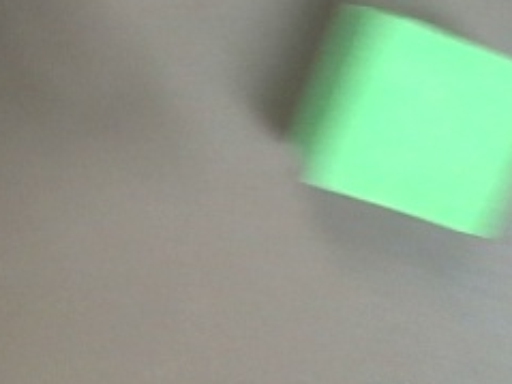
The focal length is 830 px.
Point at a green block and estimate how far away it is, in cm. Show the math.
Pixel: (423, 123)
Opposite edges: (391, 206), (456, 38)
Size in pixels = sqrt((456 - 391)^2 + (206 - 38)^2) = 180 px
Real size: about 5.8 cm
Distance = focal length * real size / size in pixels = 830 * 5.8 / 180 = 26.7 cm
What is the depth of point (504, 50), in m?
0.319
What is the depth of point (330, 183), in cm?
26.9
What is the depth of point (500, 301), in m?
0.333
